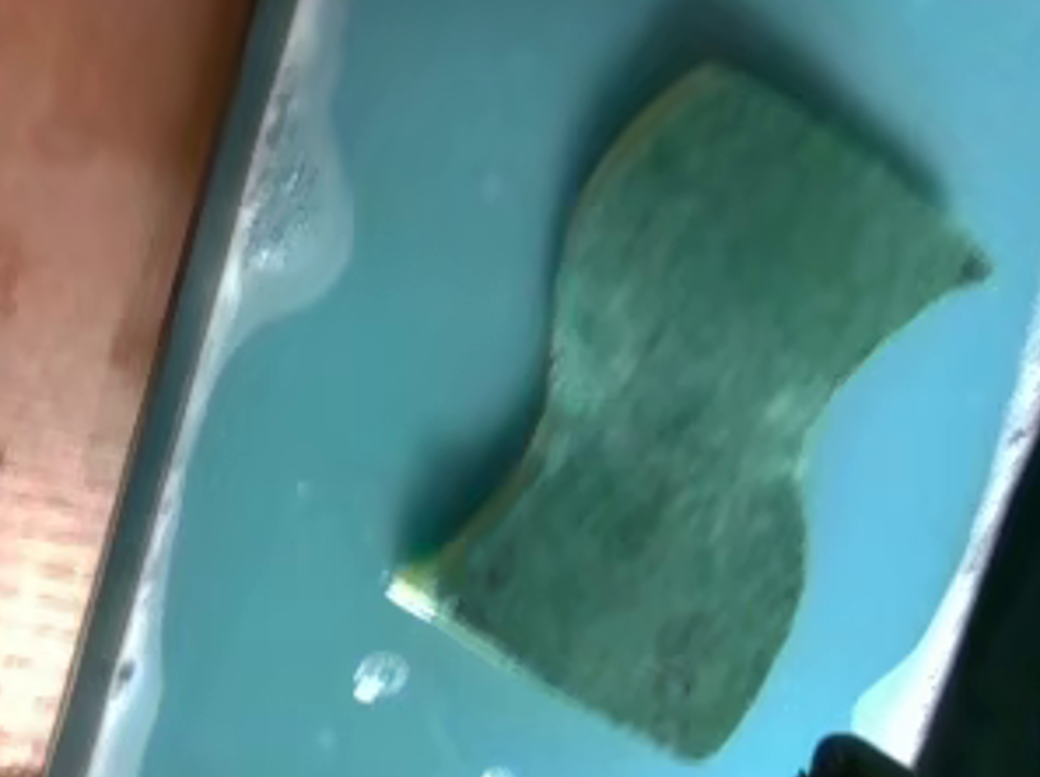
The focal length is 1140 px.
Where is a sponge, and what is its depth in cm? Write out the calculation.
Position in the image: (705, 460)
Edges: (541, 675), (839, 124)
Size in pixels = sqrt((839 - 541)^2 + (675 - 124)^2) = 626 px
True size: about 11.2 cm
Distance = focal length * true size / size in pixels = 1140 * 11.2 / 626 = 20.4 cm
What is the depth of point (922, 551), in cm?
24.3
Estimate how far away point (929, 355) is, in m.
0.24
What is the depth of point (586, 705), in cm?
21.2
